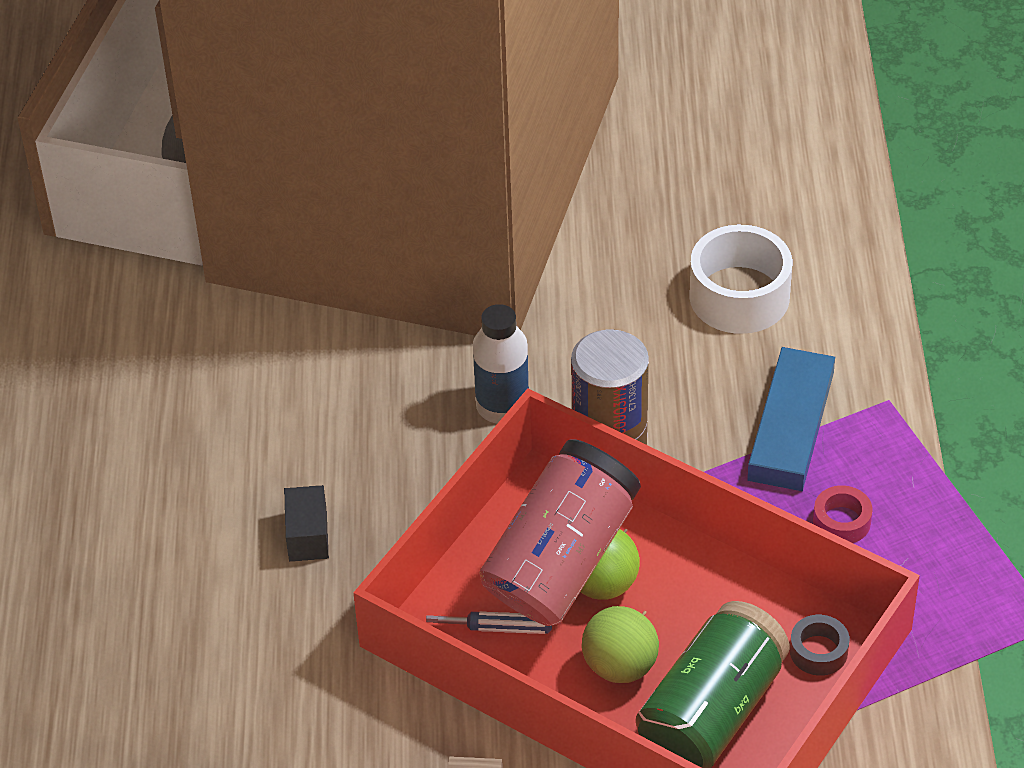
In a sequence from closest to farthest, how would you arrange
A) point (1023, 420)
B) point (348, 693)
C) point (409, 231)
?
point (348, 693) < point (409, 231) < point (1023, 420)

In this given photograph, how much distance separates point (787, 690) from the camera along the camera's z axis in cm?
219.2

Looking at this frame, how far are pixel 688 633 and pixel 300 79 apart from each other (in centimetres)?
57.2

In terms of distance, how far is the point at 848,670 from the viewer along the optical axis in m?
2.117

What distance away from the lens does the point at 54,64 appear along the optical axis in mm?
2483

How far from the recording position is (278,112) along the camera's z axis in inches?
91.29

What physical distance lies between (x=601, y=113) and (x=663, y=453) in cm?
49.7

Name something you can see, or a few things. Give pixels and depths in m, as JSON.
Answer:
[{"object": "can", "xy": [612, 381], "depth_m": 2.263}, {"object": "bottle", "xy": [499, 363], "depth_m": 2.334}]

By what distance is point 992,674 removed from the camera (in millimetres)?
3004

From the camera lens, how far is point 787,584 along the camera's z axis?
2.263m

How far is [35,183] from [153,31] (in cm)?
25.4

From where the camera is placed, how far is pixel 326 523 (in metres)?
2.306

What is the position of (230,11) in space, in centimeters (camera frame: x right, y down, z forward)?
(-23.6, -31.2, 224.4)

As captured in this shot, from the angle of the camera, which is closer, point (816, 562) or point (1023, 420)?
point (816, 562)

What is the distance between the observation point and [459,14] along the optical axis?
2173 mm

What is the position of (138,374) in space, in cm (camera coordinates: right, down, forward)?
(-34.1, -0.9, 244.4)

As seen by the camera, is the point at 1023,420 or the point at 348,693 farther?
the point at 1023,420

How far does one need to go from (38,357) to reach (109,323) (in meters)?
0.074
